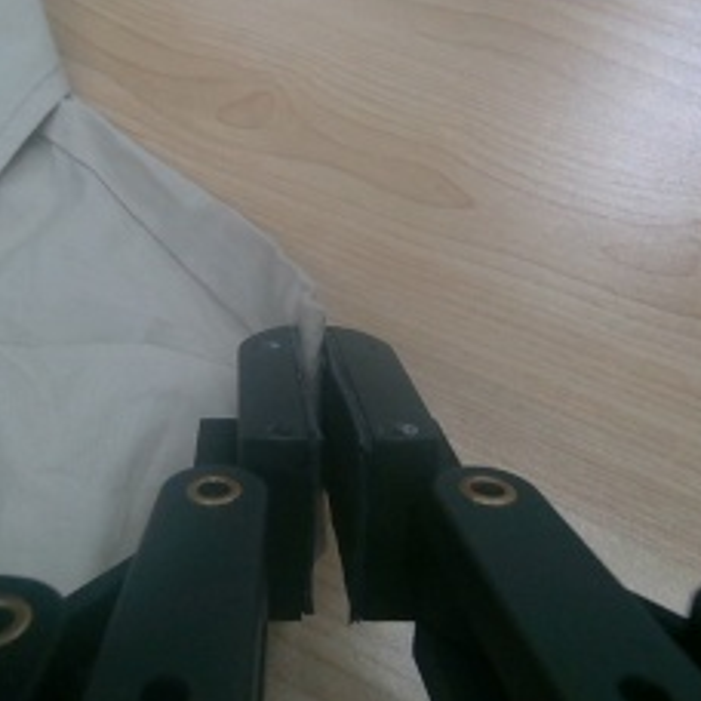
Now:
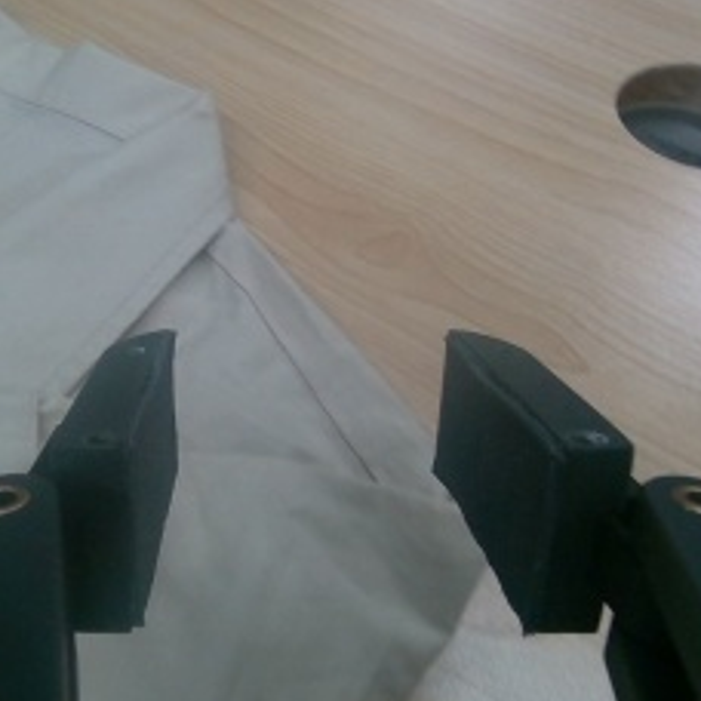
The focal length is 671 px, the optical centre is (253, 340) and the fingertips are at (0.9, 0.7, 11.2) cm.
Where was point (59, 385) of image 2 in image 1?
out of view
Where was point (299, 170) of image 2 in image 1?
[143, 40]
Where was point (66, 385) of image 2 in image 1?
out of view
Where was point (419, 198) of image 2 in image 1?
[280, 54]
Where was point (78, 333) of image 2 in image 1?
out of view
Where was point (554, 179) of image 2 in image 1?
[420, 19]
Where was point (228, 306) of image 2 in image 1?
[72, 187]
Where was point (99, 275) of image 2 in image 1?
out of view
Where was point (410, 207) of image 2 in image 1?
[271, 64]
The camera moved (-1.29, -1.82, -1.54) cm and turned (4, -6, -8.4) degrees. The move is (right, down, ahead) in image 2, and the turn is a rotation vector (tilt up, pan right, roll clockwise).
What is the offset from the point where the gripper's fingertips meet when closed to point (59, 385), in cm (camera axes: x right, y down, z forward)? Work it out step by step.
In image 1: out of view, so can't triangulate
Depth ≈ 15.4 cm
Right of the camera = (x − centre x) × depth ÷ focal length = (59 − 253) × 15.4 ÷ 671 = -4.5 cm
Down from the camera = (y − centre y) × depth ÷ focal length = (385 − 340) × 15.4 ÷ 671 = 1.0 cm
From the fingertips = (right, down, depth) − fingertips = (-4.5, 1.0, 15.4) − (0.9, 0.7, 11.2) = (-5.4, 0.3, 4.2) cm
Would the fingertips close on that exact spot? no
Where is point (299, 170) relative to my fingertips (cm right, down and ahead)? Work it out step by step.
In image 1: (143, 40)
Lens distortion: small
With the camera's turn undone = (143, 40) rotated by (-4, 6, 8.4) degrees = (256, 89)
Parallax in y = 89 − 170 = -81 px
Pixels from centre = 89 − 340 = -251 px
Depth = (focal length × move down − pixels from centre × move ahead) ÷ parallax = (671 × (-1.82) − (-251) × (-1.54)) ÷ (-81) = (-1221.22 − 386.54) ÷ (-81) = -1607.76 ÷ (-81) = 19.8 cm
Right of the camera = (x − centre x) × depth ÷ focal length = (299 − 253) × 19.8 ÷ 671 = 1.4 cm
Down from the camera = (y − centre y) × depth ÷ focal length = (170 − 340) × 19.8 ÷ 671 = -5.0 cm
From the fingertips = (right, down, depth) − fingertips = (1.4, -5.0, 19.8) − (0.9, 0.7, 11.2) = (0.5, -5.7, 8.6) cm
Would the fingertips close on that exact spot? no
